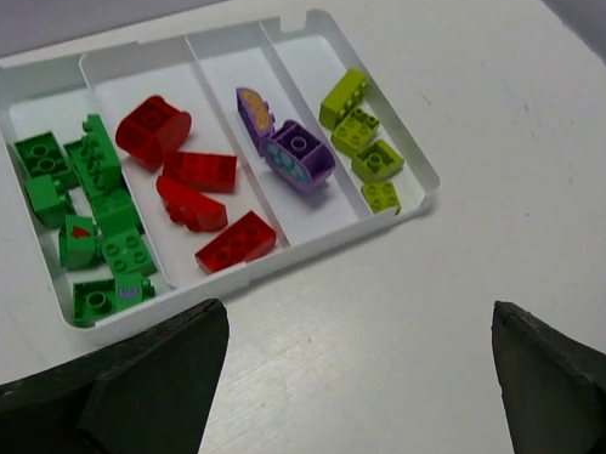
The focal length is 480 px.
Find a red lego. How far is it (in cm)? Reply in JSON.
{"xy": [247, 240], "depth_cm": 41.2}
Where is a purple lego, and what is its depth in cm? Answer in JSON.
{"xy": [301, 159], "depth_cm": 40.9}
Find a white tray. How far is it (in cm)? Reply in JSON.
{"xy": [196, 71], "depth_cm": 49.9}
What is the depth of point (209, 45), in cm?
50.2
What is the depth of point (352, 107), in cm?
50.1
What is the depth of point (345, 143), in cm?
47.9
